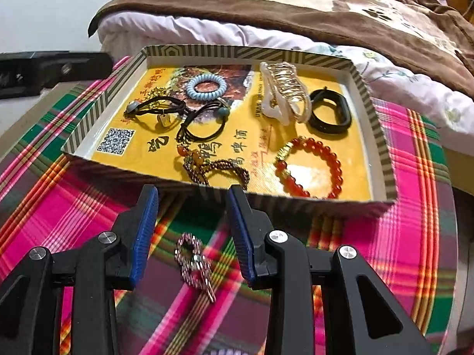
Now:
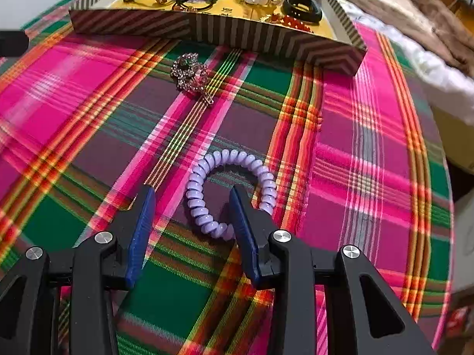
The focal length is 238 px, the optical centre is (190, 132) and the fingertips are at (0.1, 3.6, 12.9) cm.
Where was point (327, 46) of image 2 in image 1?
[351, 207]
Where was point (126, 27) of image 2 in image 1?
[127, 180]
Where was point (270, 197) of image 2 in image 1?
out of view
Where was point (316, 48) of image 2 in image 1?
[340, 208]
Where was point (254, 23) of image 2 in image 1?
[268, 197]
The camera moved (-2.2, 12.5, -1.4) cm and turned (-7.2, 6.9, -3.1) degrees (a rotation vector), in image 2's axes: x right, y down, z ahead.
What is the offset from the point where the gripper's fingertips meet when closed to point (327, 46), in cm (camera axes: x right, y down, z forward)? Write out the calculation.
Match in image 1: (351, 207)
Lens distortion: too large to triangulate
Depth by eye ~ 18.5 cm
Right of the camera ~ 12.8 cm
Down from the camera ~ -8.0 cm
Offset = (right, down, depth) - fingertips = (12.8, -8.0, 18.5) - (0.1, 3.6, 12.9) = (12.7, -11.6, 5.6) cm
If I closed now, would that point be between the fingertips? no
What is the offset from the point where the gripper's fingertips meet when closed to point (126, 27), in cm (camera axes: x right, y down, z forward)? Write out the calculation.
Match in image 1: (127, 180)
Lens distortion: too large to triangulate
Depth by eye ~ 22.8 cm
Right of the camera ~ -6.7 cm
Down from the camera ~ -11.1 cm
Offset = (right, down, depth) - fingertips = (-6.7, -11.1, 22.8) - (0.1, 3.6, 12.9) = (-6.8, -14.7, 9.9) cm
If I closed now, would that point be between the fingertips? no
